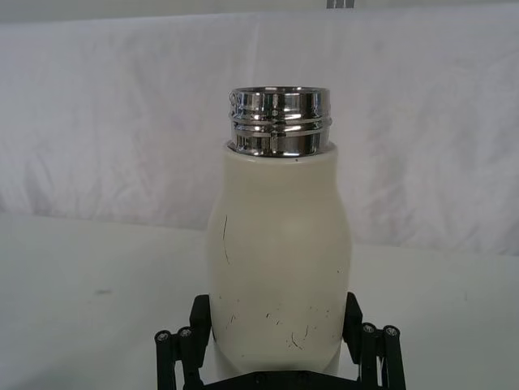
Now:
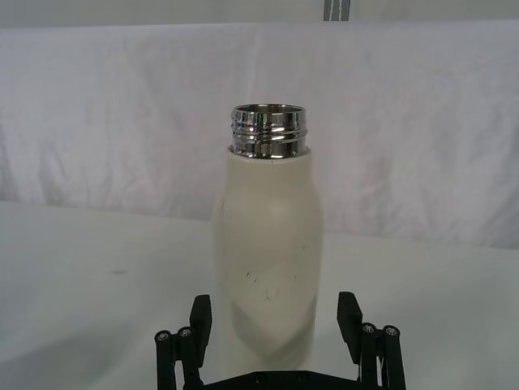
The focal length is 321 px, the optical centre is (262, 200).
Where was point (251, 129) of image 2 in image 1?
[257, 117]
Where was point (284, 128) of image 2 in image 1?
[301, 115]
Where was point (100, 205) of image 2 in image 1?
[90, 213]
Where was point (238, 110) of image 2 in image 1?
[238, 91]
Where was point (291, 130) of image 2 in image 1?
[311, 118]
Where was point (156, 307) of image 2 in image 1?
[146, 332]
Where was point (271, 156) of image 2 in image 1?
[283, 153]
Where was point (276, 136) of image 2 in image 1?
[290, 126]
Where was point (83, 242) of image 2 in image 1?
[68, 256]
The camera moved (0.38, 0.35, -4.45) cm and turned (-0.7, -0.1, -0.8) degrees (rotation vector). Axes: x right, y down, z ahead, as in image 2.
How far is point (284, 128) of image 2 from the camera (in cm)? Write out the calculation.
Same point in image 1: (301, 115)
Lens distortion: small
With the camera's turn undone = (301, 115) rotated by (0.7, 0.1, 0.8) degrees = (303, 111)
Shift in x = 303 - 284 = 19 px
Pixels from centre = 303 - 262 = 41 px
Depth = (focal length * move right - pixels from centre * move ahead) / shift = (321 * 0.38 - 41 * (-4.45)) / 19 = (121.98 - (-182.45)) / 19 = 304.43 / 19 = 16.0 cm
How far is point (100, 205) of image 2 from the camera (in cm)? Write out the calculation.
Same point in image 1: (90, 213)
Lens distortion: small
With the camera's turn undone = (90, 213) rotated by (0.7, 0.1, 0.8) degrees = (91, 207)
Shift in x = 91 - 100 = -9 px, too small to triangulate
Depth: about 65.8 cm
